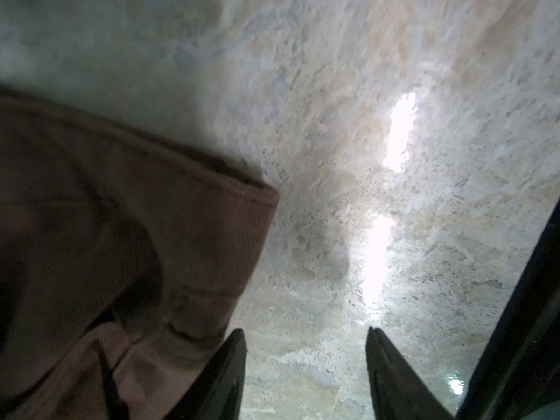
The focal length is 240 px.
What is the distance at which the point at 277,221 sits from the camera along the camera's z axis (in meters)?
0.10

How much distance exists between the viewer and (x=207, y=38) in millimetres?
73

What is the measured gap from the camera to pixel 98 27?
2.94 inches

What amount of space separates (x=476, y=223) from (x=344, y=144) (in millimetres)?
66

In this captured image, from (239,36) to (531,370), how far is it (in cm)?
21.0

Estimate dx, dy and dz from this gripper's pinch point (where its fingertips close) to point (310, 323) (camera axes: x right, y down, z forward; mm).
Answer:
(7, 5, 26)

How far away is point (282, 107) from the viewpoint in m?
0.08

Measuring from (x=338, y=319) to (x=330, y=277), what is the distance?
0.03 metres

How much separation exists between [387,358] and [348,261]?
0.04 m

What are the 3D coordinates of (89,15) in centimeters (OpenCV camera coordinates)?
(-5.4, -5.2, 7.4)

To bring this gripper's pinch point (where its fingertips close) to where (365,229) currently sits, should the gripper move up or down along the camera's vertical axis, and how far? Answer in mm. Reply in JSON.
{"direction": "up", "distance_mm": 42}

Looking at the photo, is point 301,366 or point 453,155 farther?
point 301,366

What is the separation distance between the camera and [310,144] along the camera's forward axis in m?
0.08

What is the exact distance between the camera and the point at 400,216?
92 mm

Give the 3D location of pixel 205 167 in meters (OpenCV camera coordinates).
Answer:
(-0.026, -0.015, 0.089)

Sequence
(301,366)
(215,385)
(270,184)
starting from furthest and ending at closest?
(301,366), (270,184), (215,385)

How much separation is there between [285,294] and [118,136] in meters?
0.09

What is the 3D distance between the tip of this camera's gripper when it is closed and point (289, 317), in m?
0.03

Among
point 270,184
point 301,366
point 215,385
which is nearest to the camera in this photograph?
point 215,385

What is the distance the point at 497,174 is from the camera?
8.2 centimetres

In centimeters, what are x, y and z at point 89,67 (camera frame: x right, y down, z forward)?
(-5.8, -4.1, 7.9)

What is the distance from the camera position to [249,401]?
15.1cm

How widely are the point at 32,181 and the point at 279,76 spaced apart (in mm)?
92

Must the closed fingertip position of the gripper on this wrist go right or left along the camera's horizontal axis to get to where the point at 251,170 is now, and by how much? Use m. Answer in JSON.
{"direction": "left", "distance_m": 0.020}

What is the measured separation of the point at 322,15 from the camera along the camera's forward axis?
0.221 feet
